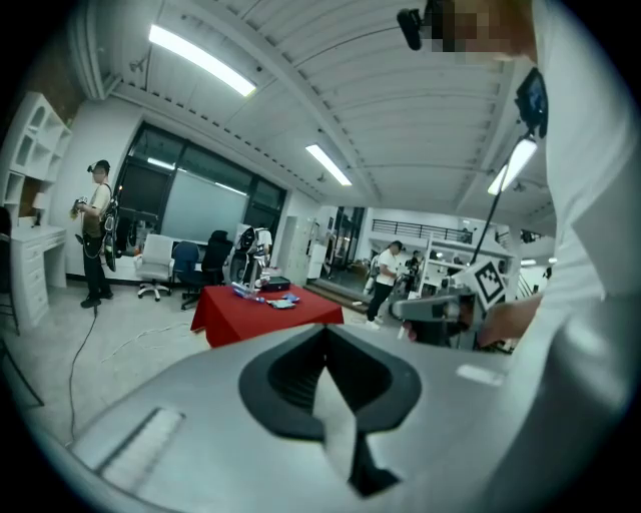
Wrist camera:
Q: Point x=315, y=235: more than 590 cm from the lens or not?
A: nope
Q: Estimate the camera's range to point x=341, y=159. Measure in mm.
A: That's 2661 mm.
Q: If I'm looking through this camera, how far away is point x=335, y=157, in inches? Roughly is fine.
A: Its depth is about 104 in.
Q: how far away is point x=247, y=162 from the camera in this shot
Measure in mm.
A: Roughly 2762 mm.
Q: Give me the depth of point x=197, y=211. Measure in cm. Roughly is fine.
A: 237 cm, roughly.
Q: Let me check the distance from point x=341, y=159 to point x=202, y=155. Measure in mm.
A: Estimated: 2724 mm.
